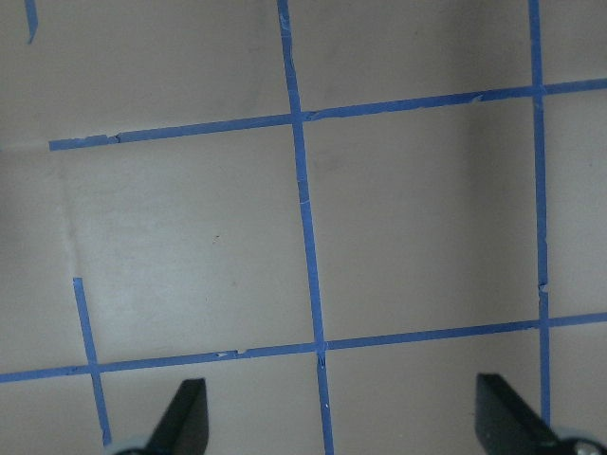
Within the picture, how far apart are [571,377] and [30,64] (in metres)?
0.647

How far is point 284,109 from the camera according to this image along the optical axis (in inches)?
17.12

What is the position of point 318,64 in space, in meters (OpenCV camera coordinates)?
(0.012, -0.158, 0.428)

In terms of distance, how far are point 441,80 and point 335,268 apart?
0.704 ft

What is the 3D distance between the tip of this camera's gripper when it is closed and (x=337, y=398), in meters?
0.348

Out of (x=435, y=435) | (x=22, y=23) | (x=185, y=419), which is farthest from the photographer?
(x=435, y=435)

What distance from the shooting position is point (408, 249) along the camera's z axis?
0.456 m

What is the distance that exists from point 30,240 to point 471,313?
46.8cm

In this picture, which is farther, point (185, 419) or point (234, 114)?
point (234, 114)

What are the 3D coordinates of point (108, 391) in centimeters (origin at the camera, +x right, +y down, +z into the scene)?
(-21.6, 17.9, 48.2)

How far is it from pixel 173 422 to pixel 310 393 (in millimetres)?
389

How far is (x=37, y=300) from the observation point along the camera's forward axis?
467mm

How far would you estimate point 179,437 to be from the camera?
116 mm

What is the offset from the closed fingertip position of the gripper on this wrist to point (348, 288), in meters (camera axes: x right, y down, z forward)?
(0.033, 0.007, 0.303)

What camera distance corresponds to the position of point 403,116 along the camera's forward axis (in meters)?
0.435

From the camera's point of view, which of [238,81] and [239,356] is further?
[239,356]

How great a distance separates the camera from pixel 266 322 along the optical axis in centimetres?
47.0

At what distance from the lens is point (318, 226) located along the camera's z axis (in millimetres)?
453

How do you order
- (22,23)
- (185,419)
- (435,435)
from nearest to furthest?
(185,419)
(22,23)
(435,435)

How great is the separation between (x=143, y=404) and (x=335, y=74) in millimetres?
405

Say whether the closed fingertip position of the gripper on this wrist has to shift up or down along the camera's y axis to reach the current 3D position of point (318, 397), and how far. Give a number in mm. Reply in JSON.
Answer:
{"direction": "down", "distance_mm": 129}

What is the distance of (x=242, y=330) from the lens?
47.1cm

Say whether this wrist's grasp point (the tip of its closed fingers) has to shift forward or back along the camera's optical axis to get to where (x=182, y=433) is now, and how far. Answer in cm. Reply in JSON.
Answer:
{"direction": "back", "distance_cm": 4.1}

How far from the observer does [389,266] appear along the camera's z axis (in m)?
0.459

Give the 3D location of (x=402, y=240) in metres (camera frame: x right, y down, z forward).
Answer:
(0.100, 0.013, 0.455)

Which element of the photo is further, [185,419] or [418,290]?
[418,290]

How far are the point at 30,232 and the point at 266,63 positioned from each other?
297 mm
